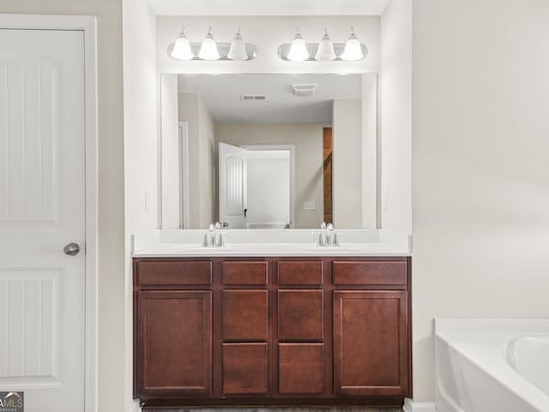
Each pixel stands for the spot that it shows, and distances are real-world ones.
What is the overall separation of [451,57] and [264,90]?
4.04ft

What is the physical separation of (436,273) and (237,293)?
1.11 meters

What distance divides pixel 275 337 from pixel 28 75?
1.91 m

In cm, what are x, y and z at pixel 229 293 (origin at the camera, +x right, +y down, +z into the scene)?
(-25, 49, 237)

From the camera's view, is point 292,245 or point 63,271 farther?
point 292,245

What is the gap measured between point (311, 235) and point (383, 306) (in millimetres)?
808

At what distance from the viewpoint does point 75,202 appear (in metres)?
2.22

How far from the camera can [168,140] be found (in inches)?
117

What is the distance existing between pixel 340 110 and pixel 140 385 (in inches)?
85.0

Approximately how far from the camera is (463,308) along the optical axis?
2.36 meters

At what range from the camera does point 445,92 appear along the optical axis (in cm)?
236

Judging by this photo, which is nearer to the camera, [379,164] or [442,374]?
[442,374]

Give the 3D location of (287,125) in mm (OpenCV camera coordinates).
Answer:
(89, -572, 3042)

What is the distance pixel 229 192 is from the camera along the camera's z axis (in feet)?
9.89

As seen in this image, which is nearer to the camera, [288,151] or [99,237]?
[99,237]

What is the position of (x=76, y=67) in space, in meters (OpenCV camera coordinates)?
(-1.03, -0.73, 2.22)

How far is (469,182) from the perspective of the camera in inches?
92.9

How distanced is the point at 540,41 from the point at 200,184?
2226 mm

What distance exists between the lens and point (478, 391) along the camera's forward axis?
1874 millimetres

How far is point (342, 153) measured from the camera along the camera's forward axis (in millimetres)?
3010

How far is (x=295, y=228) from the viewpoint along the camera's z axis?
3033 millimetres
